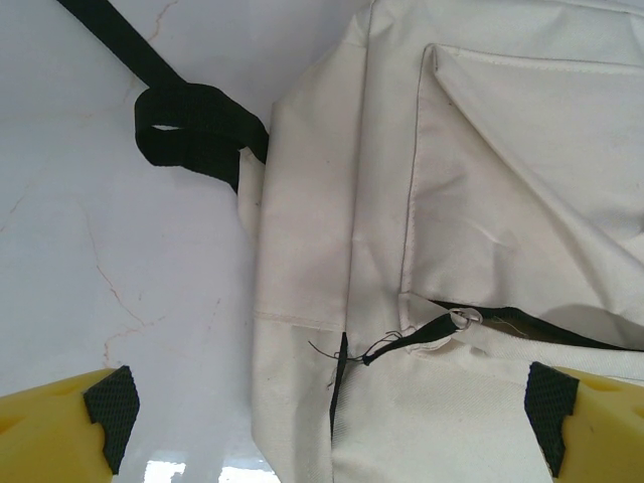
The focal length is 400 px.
(1) Looking at the picture, is the black strap seen at [186, 125] to the right or to the left of the fingertips?
Solution: left
(2) Moving forward 10 inches, would the gripper's fingertips stop short of the black strap seen at [186, 125]? Reply YES or NO.
Solution: NO
(3) Compared with the black strap seen at [186, 125], is the bag seen at [483, 201] further right or left in the photo?
Solution: right
(4) The bag seen at [483, 201] stays where it is. Does the black strap seen at [186, 125] need to move up or down in the image to get there?
Solution: down
(5) Would the fingertips move past the bag seen at [483, 201] with the gripper advancing 13 inches? Reply YES or NO.
Solution: YES
